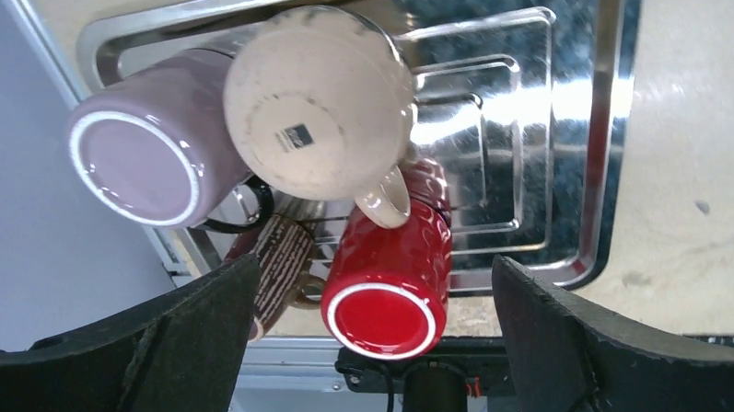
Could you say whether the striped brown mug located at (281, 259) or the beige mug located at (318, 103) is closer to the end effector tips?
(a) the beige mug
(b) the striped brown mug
a
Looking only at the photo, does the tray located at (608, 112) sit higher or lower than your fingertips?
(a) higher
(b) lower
a
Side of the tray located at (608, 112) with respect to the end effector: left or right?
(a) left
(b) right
b
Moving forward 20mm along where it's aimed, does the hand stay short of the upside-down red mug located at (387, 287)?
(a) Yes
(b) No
a
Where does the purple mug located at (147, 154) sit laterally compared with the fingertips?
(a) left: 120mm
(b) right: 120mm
a
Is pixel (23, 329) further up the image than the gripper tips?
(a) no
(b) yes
a
